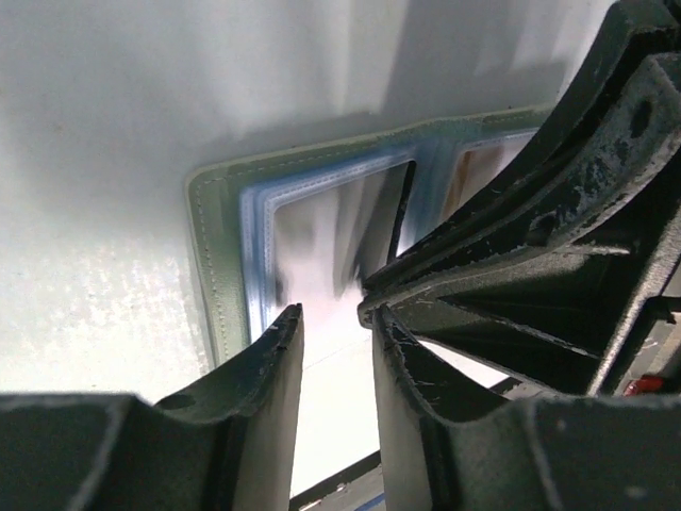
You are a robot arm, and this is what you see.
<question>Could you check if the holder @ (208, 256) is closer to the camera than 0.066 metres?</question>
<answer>no</answer>
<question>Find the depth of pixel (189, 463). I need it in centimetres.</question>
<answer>4.8 centimetres</answer>
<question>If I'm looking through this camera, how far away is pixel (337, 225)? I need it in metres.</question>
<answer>0.160 metres</answer>
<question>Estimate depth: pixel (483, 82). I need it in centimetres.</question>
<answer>15.9 centimetres</answer>
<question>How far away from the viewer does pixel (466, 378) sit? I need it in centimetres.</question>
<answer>8.6 centimetres</answer>
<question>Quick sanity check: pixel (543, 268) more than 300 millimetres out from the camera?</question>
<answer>no</answer>
